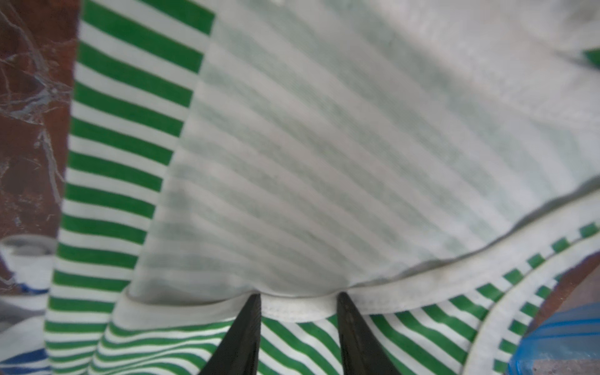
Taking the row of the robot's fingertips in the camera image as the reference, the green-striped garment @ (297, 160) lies above it.
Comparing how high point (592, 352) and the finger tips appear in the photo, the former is lower.
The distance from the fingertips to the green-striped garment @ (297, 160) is 61 millimeters.
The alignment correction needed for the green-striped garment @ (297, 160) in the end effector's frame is 1 millimeter to the left and 60 millimeters up.
